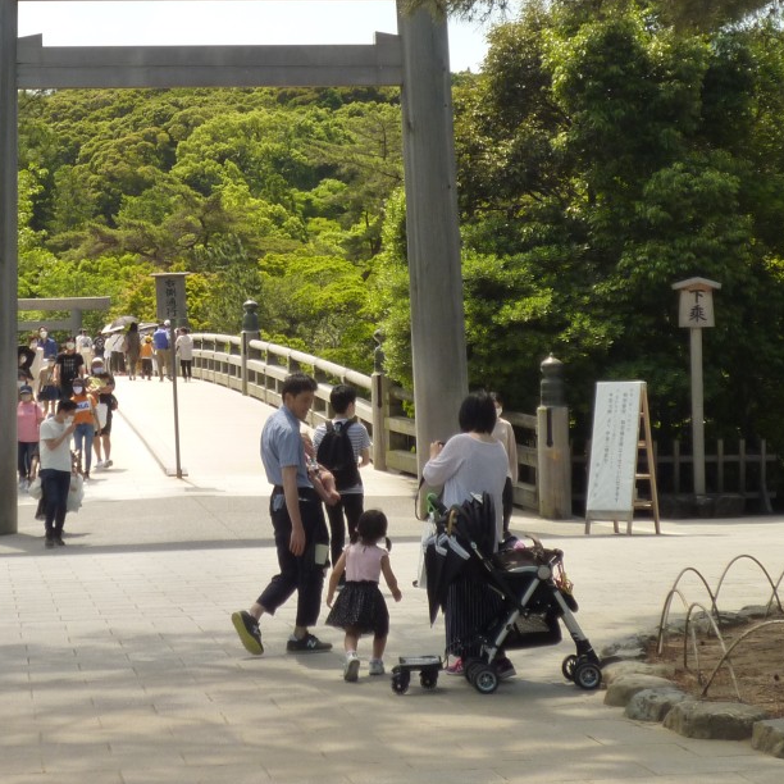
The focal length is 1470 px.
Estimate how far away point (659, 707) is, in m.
6.391
